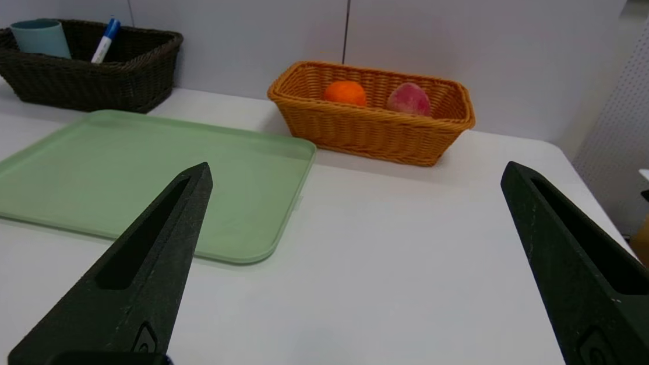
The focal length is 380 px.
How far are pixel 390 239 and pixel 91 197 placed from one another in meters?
0.352

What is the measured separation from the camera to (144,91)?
24.86 inches

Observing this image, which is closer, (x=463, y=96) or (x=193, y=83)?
(x=463, y=96)

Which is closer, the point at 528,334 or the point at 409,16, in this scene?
the point at 528,334

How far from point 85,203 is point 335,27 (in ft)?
1.516

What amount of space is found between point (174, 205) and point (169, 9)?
27.74 inches

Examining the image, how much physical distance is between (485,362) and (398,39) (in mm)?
511

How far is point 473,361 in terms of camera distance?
304 millimetres

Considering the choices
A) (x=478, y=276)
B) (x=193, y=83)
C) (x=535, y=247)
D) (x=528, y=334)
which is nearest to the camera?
(x=535, y=247)

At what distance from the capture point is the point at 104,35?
2.252ft

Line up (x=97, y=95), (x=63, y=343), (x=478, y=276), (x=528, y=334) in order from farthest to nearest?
(x=97, y=95) → (x=478, y=276) → (x=528, y=334) → (x=63, y=343)

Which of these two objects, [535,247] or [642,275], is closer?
[642,275]

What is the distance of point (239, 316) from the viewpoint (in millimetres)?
321

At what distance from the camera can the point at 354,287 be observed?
0.361 meters

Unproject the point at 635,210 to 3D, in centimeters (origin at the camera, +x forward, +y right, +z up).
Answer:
(160.2, 132.3, -11.9)

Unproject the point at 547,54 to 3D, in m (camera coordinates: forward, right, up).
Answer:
(0.611, 0.358, 0.204)

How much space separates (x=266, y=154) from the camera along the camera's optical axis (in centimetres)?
56.4

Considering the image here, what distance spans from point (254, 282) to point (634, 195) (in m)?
1.819

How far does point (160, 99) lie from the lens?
0.687 m

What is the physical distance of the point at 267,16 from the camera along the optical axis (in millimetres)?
659

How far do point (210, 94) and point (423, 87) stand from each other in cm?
40.9

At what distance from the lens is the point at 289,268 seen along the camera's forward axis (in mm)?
376

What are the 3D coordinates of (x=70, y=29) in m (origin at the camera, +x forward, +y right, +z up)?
(0.730, -0.488, 0.293)
